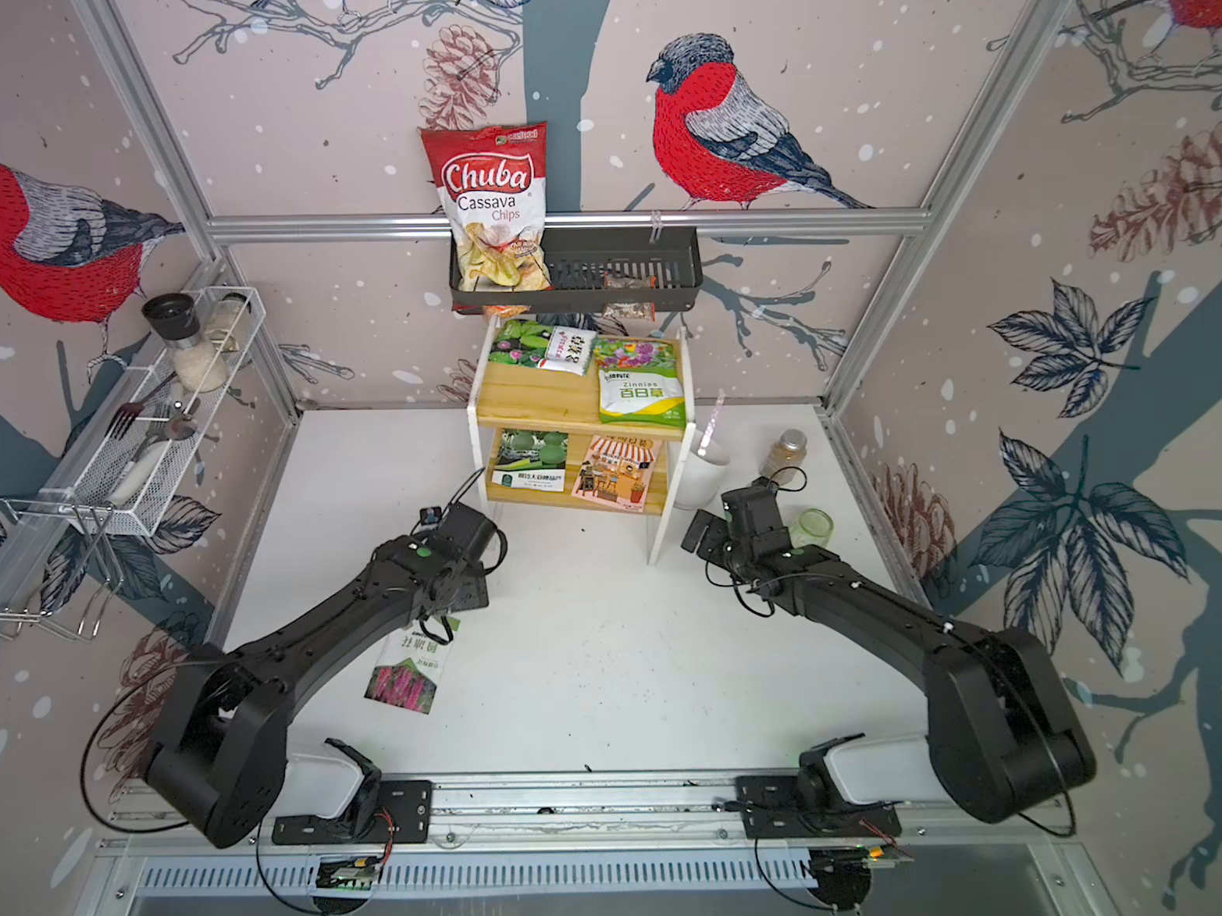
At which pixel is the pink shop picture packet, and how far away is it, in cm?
(619, 472), 91.0 cm
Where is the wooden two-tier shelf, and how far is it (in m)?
(571, 420), 0.755 m
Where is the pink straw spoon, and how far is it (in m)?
(706, 438), 1.035 m
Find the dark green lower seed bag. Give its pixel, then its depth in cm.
(536, 461), 92.9 cm
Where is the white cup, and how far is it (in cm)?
(717, 454), 102.8 cm
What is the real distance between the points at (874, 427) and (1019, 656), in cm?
78.8
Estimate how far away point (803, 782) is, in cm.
67.6
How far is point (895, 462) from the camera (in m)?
1.070
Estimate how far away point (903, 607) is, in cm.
53.1
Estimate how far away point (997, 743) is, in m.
0.427
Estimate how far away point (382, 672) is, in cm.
86.9
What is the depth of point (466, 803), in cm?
76.2
